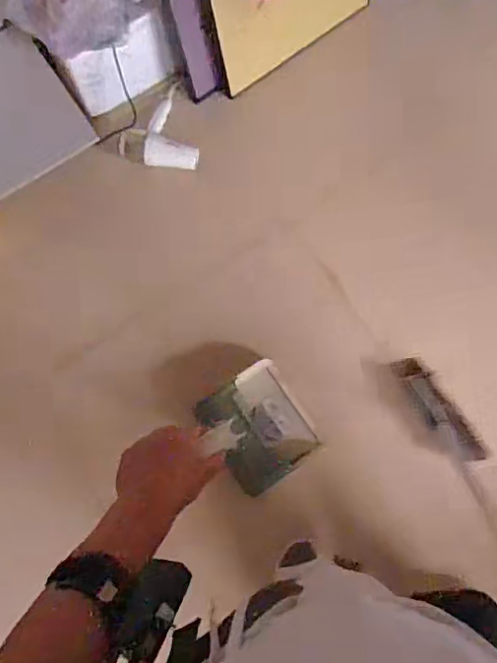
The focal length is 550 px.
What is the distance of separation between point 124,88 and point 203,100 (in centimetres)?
24.1

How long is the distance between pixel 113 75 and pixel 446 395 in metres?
1.161

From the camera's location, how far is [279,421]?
134.3cm

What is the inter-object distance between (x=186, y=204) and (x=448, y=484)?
1.050m

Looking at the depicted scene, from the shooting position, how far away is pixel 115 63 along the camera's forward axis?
4.732 ft

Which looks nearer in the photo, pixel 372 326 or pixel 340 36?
pixel 372 326

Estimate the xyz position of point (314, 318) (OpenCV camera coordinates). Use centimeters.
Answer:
(19.0, -3.5, 159.0)

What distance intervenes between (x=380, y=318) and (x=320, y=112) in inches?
25.82

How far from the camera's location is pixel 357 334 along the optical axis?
1.515 metres

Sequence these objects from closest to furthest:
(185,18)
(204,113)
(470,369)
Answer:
(470,369)
(185,18)
(204,113)

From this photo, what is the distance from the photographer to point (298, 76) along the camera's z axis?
1.653 metres

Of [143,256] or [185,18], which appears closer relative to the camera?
[185,18]

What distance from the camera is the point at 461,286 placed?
1349 millimetres

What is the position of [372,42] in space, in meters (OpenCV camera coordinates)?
(0.365, -0.842, 1.701)

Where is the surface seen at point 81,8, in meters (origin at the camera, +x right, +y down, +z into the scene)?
(-0.387, -0.744, 1.346)

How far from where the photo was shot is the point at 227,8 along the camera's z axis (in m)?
1.453

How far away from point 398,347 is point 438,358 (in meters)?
0.114

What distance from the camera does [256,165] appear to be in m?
1.690

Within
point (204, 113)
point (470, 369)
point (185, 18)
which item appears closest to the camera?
point (470, 369)

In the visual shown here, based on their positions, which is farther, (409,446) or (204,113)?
(204,113)

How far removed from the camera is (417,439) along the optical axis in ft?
4.466

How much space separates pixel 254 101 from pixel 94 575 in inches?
60.10

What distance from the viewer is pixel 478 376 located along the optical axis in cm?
129.9
